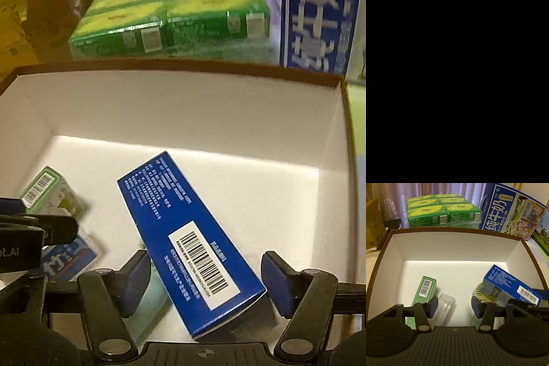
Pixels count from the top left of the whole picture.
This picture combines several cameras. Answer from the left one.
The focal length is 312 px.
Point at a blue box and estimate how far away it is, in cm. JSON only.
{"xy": [193, 248], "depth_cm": 13.5}
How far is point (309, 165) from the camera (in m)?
0.308
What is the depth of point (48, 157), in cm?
36.6
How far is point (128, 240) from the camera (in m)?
0.286
